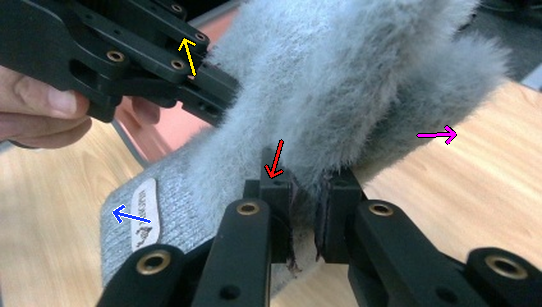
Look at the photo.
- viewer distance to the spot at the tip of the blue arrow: 13.1 centimetres
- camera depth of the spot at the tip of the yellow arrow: 13.4 centimetres
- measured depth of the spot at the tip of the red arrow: 8.3 centimetres
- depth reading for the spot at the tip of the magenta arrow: 32.0 centimetres
